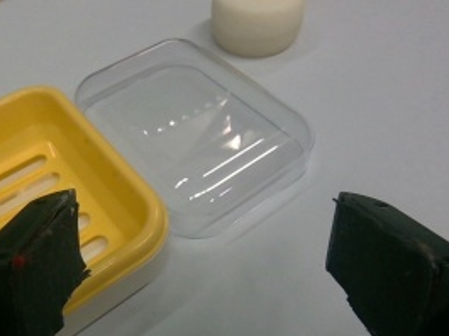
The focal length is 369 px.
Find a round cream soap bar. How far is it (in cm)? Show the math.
Location: (256, 21)
Edges: (211, 28), (301, 28)
Apparent span = 301 - 211 = 90 px
Physical span: about 6.3 cm
Depth = focal length * physical span / apparent span = 369 * 6.3 / 90 = 25.8 cm
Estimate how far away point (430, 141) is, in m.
0.209
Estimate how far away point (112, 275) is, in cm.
13.8
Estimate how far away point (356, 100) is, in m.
0.233
